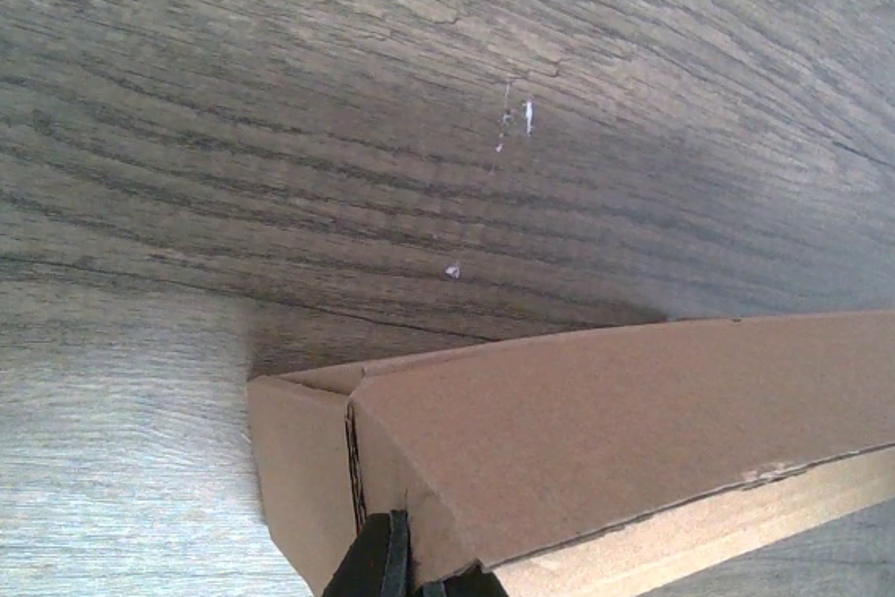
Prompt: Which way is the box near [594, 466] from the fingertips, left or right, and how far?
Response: Right 2.5 cm

